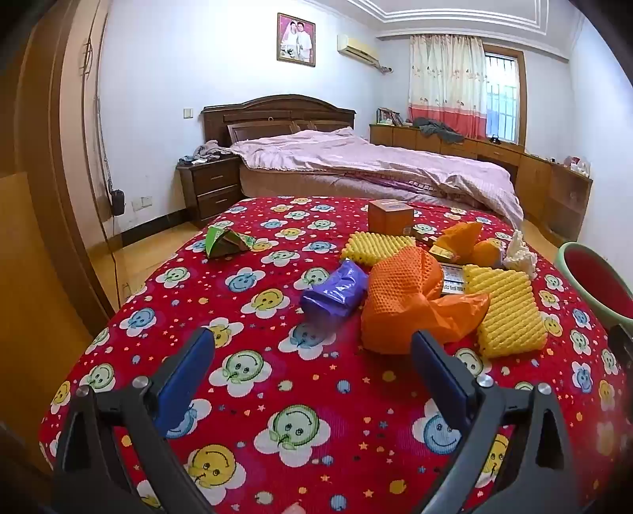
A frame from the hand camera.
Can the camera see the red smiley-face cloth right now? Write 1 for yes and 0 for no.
1
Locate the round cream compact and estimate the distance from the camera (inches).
Not in view.
